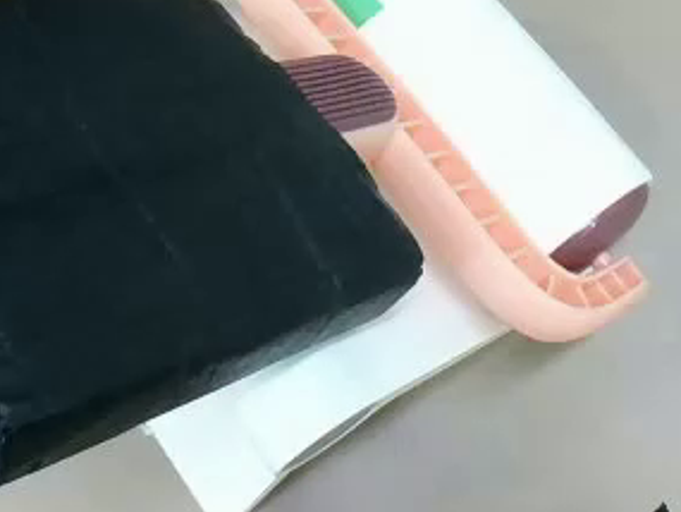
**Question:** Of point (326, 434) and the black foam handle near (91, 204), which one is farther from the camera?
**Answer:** Point (326, 434)

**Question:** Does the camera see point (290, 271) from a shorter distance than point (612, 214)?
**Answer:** Yep

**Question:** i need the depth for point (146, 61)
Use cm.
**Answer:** 13.9 cm

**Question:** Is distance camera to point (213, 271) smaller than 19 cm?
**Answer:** Yep

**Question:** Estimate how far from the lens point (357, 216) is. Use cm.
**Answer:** 14.6 cm

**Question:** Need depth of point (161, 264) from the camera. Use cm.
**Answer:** 11.5 cm

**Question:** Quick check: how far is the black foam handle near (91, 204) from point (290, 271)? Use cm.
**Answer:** 3.1 cm

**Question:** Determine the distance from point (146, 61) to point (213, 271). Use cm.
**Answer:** 4.2 cm

